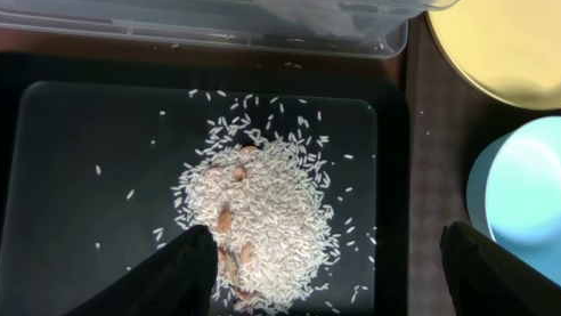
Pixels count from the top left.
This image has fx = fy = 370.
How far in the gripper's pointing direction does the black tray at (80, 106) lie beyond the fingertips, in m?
0.155 m
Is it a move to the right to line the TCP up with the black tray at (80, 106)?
no
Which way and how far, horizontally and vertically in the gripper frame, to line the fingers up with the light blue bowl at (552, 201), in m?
right by 0.184 m / down by 0.123 m
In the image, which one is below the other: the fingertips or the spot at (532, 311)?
the spot at (532, 311)
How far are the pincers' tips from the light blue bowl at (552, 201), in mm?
276 mm
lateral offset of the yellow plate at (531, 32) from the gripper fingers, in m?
right by 0.178 m
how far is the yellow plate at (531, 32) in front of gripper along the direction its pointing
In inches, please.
9.6 in
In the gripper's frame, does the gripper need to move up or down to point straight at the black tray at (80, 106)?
down
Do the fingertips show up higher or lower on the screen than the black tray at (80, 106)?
lower
